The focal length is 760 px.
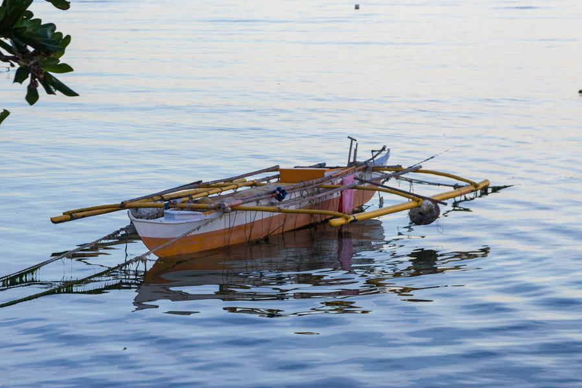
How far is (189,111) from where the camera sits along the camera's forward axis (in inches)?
1047

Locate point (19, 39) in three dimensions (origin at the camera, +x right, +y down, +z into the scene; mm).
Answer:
(-1268, -723, 3509)

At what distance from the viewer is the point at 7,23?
11.3 feet

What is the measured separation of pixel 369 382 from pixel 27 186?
10.7 meters

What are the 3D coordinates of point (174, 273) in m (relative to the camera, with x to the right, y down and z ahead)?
(-1.75, 1.20, 11.40)

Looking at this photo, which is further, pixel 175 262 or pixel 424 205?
pixel 424 205

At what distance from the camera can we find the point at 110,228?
1395cm

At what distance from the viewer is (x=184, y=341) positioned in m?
8.85

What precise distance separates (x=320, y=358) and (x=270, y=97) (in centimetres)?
2238

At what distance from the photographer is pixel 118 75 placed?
34499 millimetres

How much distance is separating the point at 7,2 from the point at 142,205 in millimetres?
8446

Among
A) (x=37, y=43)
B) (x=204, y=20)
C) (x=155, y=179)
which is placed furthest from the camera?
(x=204, y=20)

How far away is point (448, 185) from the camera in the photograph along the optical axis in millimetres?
14858

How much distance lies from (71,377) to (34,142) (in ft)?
47.2

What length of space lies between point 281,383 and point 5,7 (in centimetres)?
530

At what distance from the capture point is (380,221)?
601 inches

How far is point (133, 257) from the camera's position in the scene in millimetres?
12199

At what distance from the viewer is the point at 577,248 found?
12.5 m

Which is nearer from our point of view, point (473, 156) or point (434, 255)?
point (434, 255)

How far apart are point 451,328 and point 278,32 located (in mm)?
52399

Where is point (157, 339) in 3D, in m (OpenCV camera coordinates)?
(-1.56, 1.71, 8.91)

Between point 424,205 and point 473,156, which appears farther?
point 473,156

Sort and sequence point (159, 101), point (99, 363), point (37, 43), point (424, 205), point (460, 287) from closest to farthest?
point (37, 43), point (99, 363), point (460, 287), point (424, 205), point (159, 101)
